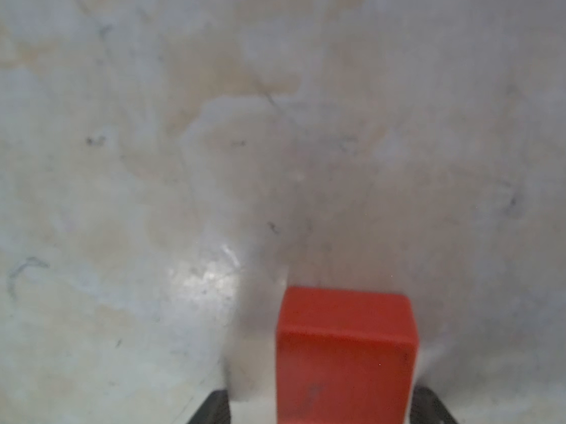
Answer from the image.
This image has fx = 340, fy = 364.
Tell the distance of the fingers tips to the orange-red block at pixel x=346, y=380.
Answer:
Around 0.030 meters
